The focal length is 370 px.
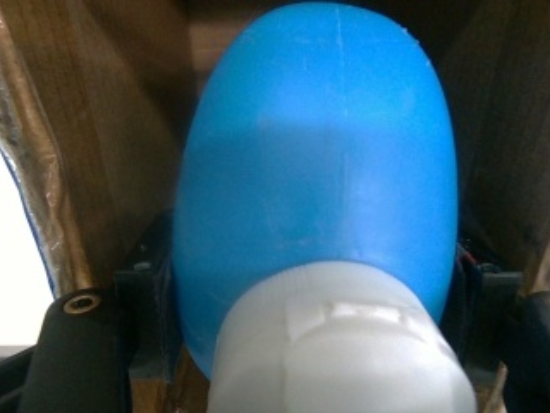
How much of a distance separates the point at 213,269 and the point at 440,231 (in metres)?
0.042

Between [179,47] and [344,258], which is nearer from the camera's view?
[344,258]

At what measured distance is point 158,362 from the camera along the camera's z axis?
0.072 meters

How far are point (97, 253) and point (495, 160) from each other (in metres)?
0.077

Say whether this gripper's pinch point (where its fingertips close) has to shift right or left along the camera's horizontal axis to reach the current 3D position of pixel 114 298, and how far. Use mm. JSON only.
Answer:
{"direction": "left", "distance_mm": 35}

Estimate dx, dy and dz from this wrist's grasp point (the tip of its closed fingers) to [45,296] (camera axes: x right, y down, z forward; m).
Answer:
(-0.182, 0.062, 0.165)

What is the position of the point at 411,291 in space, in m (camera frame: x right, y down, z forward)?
(0.023, 0.014, 0.064)

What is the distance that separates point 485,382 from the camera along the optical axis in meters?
0.075

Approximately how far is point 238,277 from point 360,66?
43 millimetres

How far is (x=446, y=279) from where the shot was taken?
7.2 centimetres

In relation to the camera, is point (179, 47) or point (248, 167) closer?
point (248, 167)

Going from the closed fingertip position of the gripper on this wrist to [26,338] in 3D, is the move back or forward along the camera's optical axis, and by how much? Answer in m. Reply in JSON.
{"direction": "forward", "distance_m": 0.187}

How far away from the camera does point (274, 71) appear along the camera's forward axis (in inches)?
2.57

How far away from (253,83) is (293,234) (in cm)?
2.7

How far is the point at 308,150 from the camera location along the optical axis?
6.3 cm

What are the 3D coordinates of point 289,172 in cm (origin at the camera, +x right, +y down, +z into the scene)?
(0.2, -0.6, 6.3)

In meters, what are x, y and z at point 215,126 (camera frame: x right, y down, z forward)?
(-0.011, -0.014, 0.067)

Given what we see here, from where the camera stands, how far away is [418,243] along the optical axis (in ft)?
0.221

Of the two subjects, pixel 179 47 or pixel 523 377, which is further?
pixel 179 47

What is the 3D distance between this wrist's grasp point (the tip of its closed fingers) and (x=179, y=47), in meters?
0.112

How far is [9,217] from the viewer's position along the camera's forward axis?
25.0cm

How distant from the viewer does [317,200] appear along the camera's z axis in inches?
2.50

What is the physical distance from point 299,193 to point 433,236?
2.6cm

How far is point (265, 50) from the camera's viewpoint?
0.067 meters

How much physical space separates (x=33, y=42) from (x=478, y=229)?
0.295ft
